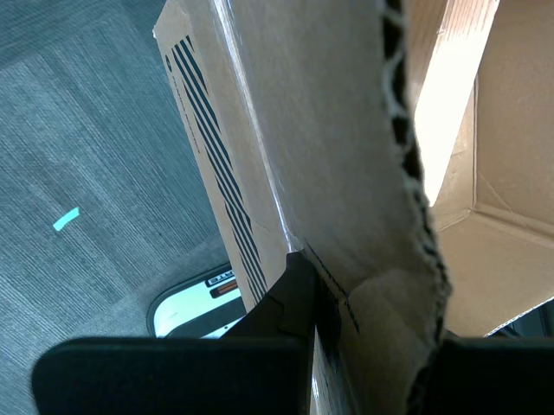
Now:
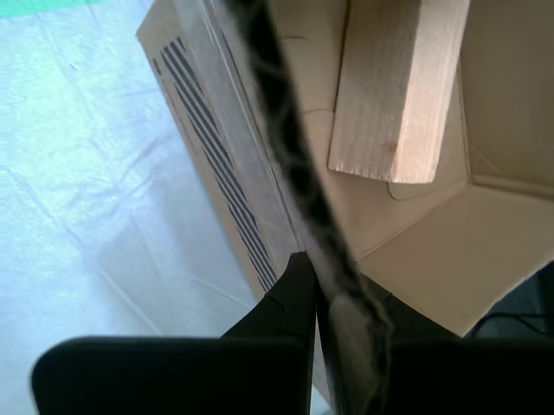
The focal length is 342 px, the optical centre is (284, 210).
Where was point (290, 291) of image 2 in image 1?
on the gripper
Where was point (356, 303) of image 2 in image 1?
on the gripper
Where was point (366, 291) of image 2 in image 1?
on the gripper
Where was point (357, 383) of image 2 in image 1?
on the gripper
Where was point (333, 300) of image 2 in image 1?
on the gripper
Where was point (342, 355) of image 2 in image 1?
on the gripper
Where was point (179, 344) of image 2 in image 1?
on the gripper
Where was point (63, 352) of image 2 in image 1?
on the gripper
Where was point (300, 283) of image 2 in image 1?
on the gripper
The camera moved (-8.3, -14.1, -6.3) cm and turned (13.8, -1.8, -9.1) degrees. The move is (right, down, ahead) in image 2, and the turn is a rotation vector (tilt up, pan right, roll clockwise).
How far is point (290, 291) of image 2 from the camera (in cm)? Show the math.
Match in image 1: it moves with the camera, so can't triangulate
Estimated depth ≈ 7.4 cm
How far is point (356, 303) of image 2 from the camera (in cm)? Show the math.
Match in image 1: it moves with the camera, so can't triangulate
Estimated depth ≈ 6.9 cm
